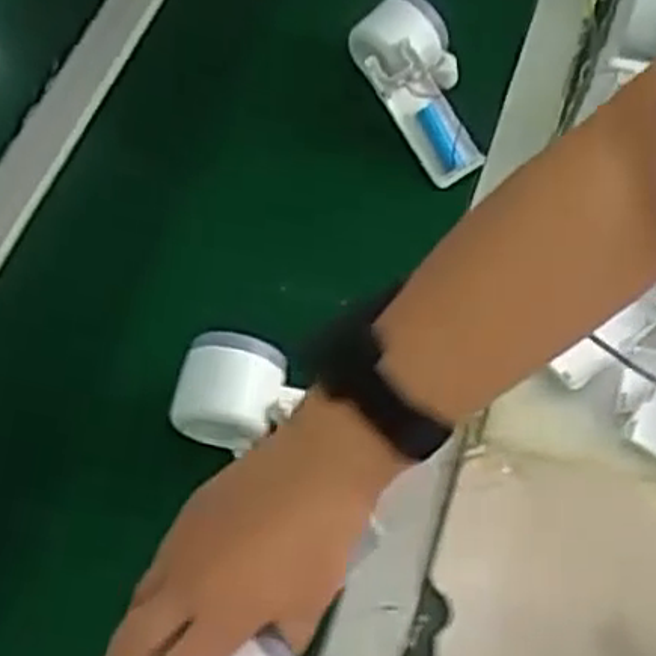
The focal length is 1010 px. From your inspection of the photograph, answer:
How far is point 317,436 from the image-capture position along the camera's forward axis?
1.496ft

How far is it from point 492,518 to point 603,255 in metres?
0.23

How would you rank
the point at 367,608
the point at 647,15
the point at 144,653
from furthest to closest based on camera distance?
the point at 647,15, the point at 367,608, the point at 144,653

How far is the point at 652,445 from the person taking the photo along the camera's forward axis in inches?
22.99

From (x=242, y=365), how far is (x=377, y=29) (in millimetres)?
265

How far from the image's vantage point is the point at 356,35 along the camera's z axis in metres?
0.71

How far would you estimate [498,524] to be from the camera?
0.59 meters

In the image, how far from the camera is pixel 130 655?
45.0 centimetres

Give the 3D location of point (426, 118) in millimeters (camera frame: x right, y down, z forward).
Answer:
(68, -147, 696)

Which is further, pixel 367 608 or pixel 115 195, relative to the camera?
pixel 115 195

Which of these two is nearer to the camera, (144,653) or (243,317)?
(144,653)

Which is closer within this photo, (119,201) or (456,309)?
(456,309)

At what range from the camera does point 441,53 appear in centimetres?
69.7

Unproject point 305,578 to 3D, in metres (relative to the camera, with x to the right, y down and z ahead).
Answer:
(-0.009, 0.108, 0.458)

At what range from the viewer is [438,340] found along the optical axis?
0.43 m

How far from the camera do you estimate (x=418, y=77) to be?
691mm

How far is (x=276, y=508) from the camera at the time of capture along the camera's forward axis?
454 mm

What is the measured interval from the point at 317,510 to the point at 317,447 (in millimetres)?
27

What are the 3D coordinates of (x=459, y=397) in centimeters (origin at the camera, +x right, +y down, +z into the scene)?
(5.7, 3.0, 44.1)

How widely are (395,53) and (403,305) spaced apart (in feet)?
1.03

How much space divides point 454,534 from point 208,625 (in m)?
0.18

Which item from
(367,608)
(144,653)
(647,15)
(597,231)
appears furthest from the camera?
(647,15)

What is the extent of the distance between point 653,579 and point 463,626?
0.355 feet
